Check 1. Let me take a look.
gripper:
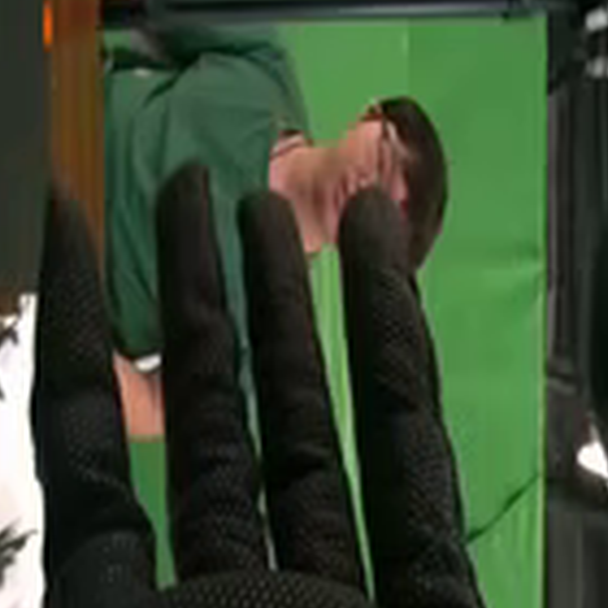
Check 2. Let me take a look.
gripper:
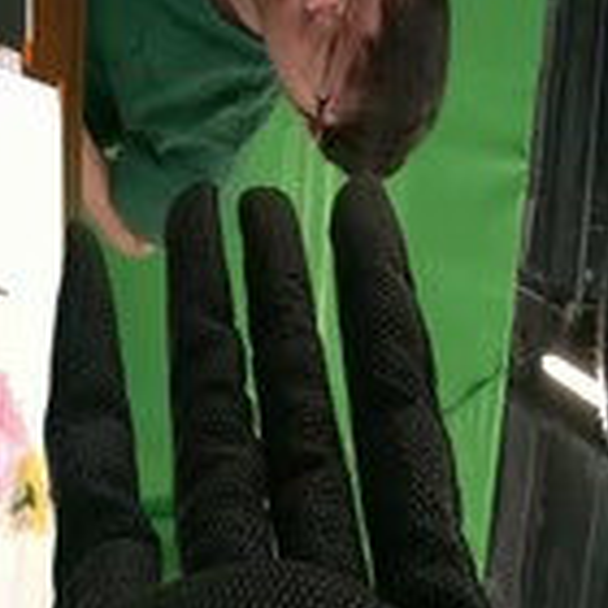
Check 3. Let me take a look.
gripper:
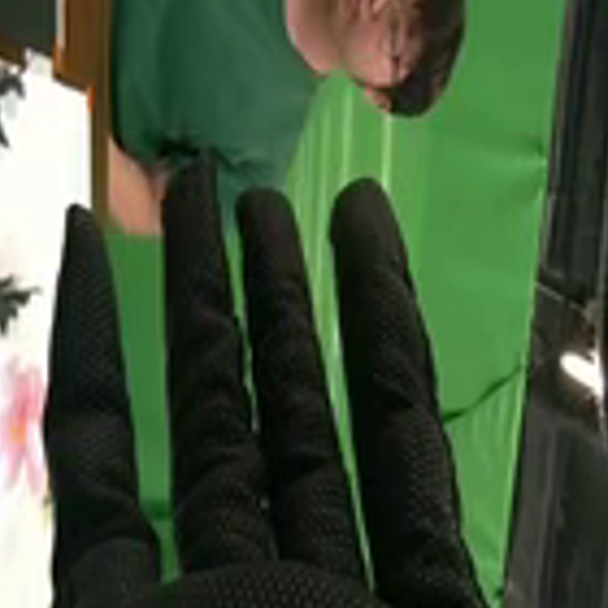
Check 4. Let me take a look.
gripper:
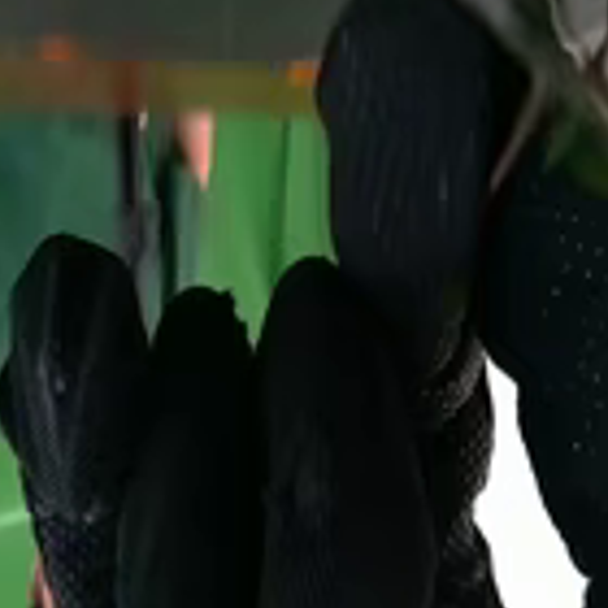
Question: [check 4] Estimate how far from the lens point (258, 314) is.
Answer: 1.42 m

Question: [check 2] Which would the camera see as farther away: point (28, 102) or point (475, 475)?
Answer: point (475, 475)

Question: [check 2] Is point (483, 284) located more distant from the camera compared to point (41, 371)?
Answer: yes

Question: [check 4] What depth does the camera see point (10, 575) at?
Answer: 1.18 m

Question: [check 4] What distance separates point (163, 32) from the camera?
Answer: 0.25 m

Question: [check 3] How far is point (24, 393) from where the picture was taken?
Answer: 0.32 m

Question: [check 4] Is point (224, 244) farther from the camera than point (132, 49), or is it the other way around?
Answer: point (224, 244)

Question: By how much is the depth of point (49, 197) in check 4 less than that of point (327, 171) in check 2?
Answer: 0.70 m

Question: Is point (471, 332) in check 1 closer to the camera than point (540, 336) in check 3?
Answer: yes

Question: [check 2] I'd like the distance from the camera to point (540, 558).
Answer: 2.58 m

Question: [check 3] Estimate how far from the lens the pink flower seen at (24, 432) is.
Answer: 0.32 m

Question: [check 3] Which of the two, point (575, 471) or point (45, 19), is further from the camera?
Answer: point (575, 471)

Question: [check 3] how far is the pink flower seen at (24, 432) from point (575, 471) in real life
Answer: 2.72 m

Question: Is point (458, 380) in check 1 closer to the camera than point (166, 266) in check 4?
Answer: no

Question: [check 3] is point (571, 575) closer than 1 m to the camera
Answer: no

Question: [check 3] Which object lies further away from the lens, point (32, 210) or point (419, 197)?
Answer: point (419, 197)

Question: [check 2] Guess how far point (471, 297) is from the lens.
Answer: 1.54 m

